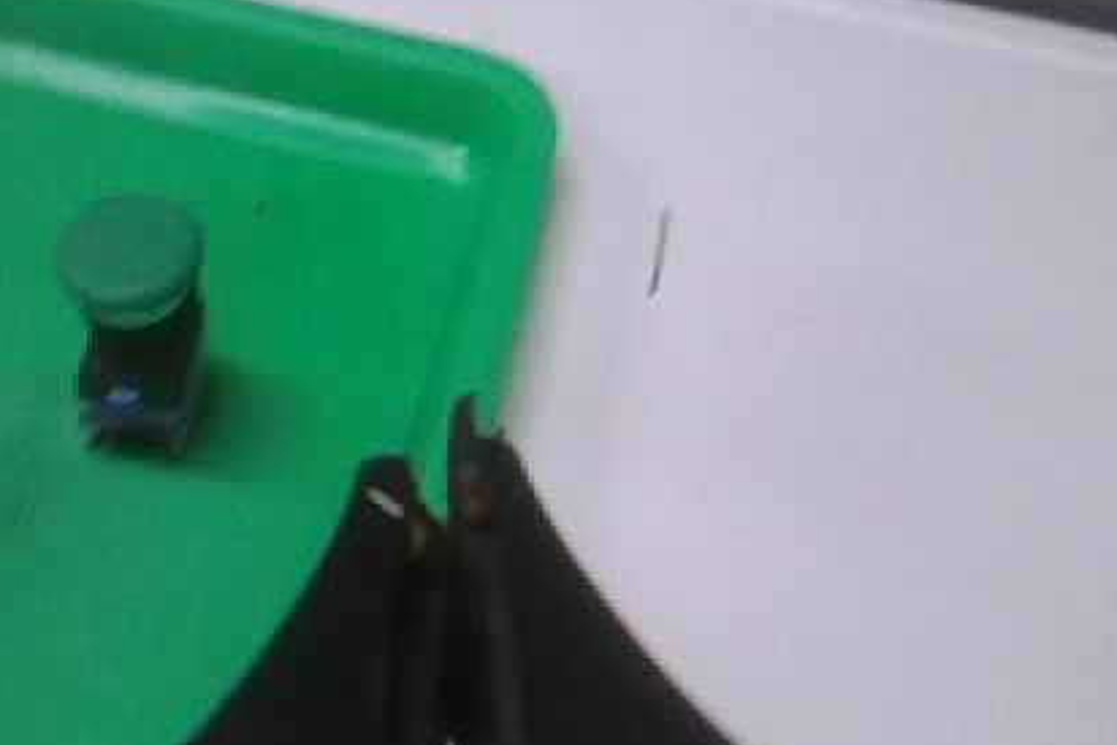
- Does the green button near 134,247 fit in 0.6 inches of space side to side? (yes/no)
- No
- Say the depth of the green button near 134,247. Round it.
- 34 centimeters.
